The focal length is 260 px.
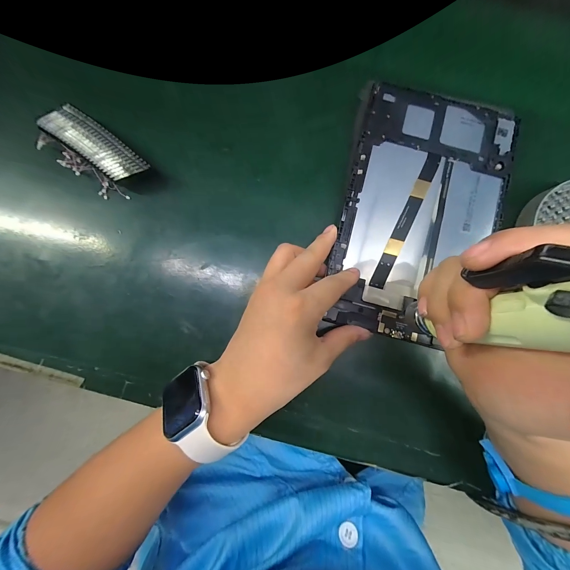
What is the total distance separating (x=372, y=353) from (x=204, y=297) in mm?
179

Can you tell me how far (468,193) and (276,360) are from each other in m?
0.24

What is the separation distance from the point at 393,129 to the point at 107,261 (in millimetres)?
304

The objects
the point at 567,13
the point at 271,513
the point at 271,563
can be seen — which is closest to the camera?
the point at 271,563

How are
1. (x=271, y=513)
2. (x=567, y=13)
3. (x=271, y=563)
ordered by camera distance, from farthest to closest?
1. (x=567, y=13)
2. (x=271, y=513)
3. (x=271, y=563)

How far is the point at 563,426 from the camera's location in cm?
10.9

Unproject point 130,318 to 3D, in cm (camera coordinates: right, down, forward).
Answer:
(-14.5, 3.1, 24.1)

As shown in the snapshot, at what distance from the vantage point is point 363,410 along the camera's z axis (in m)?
0.25

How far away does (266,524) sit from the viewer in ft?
0.82

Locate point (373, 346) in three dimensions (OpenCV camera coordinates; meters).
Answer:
(0.091, 0.063, 0.263)

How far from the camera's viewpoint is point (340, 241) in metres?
0.24

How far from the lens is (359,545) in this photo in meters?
0.26

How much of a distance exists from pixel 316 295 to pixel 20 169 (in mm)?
344

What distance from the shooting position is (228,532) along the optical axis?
24.5 centimetres

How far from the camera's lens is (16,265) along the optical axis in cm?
24.0

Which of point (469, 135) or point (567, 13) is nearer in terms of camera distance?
point (469, 135)

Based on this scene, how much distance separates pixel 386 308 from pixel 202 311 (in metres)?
0.17

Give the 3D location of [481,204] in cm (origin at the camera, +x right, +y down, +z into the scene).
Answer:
(19.1, -7.9, 24.8)

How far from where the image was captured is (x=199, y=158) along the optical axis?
0.26m

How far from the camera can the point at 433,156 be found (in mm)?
250

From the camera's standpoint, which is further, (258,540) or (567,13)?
(567,13)

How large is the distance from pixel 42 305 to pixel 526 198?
49.6cm
